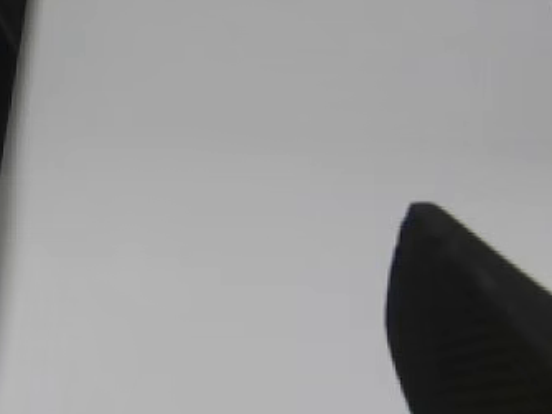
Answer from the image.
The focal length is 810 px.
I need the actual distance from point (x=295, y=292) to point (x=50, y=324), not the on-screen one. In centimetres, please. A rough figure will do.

11

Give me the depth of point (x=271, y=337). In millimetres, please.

349

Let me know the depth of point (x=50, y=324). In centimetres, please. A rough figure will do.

34

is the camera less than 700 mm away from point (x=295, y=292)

yes

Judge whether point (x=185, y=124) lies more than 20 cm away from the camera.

yes

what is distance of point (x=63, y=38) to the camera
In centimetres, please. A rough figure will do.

42

